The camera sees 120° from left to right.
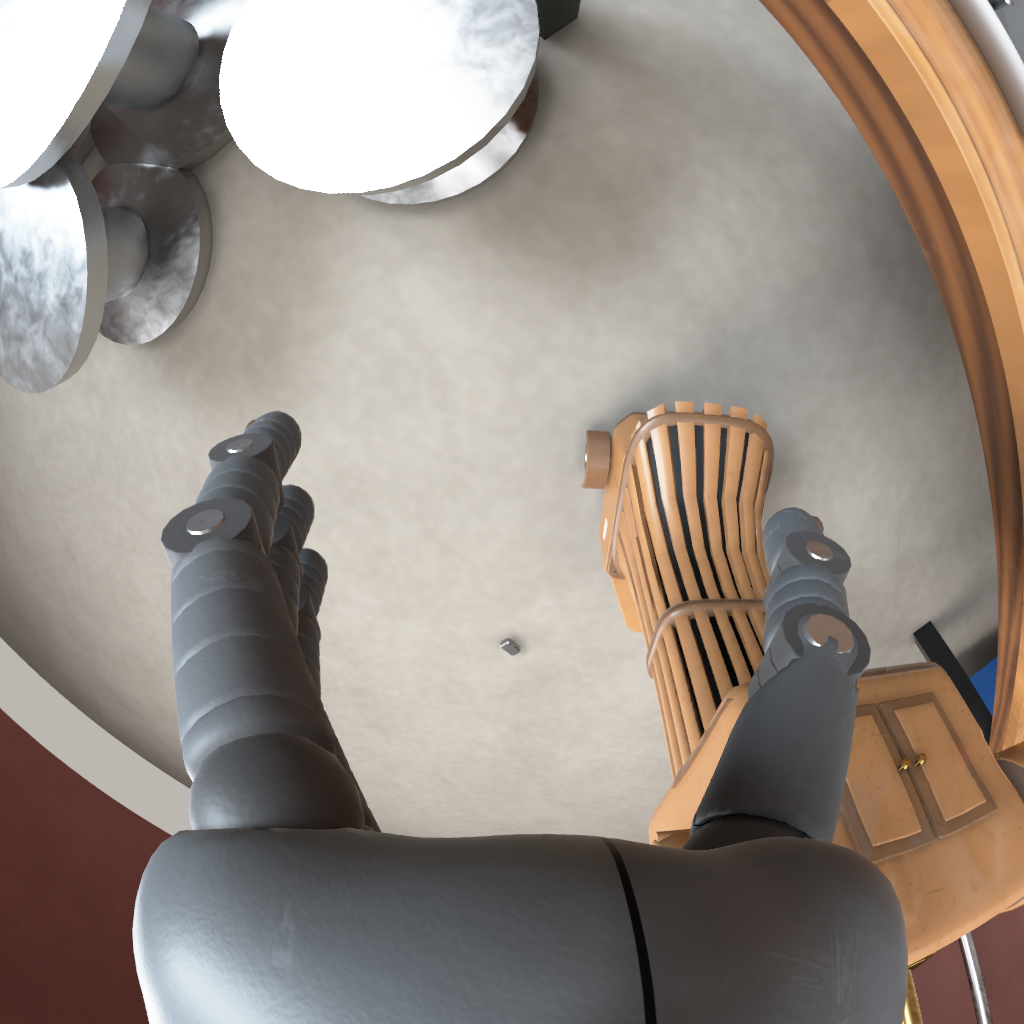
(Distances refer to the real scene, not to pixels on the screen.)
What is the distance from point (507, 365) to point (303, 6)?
902mm

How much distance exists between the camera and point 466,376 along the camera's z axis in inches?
45.75

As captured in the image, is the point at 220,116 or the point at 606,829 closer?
the point at 220,116

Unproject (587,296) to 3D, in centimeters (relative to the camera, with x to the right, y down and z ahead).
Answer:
(17.3, -49.5, 104.4)

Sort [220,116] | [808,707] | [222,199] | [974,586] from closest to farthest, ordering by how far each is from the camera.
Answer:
[808,707] → [220,116] → [222,199] → [974,586]

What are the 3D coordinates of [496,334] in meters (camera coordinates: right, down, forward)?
(-0.036, -0.418, 1.104)

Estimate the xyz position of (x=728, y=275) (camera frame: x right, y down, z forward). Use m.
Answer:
(0.510, -0.557, 0.987)

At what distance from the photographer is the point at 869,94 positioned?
25.2 centimetres

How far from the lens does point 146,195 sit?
813 mm

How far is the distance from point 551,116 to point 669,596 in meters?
1.024

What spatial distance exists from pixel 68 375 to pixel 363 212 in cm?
77.0

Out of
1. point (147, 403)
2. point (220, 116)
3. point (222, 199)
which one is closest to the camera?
point (220, 116)

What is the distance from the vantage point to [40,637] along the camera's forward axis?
6.650 ft

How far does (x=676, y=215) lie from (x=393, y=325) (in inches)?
28.08

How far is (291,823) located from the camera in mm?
35

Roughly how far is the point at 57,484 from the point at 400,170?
6.291 feet

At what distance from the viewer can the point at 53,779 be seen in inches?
127.22

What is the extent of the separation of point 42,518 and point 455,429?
201.2 centimetres

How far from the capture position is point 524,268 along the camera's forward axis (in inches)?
40.06

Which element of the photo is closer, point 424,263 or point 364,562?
point 424,263

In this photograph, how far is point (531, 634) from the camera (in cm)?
161.1

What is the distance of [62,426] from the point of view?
125.8 centimetres
